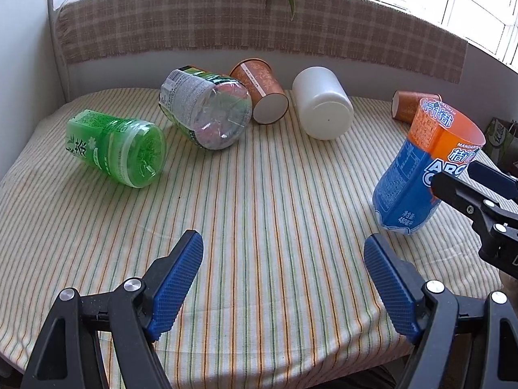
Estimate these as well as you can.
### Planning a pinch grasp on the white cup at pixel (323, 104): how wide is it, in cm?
6.5 cm

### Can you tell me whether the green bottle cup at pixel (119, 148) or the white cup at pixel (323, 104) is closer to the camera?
the green bottle cup

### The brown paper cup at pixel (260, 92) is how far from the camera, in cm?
29.7 cm

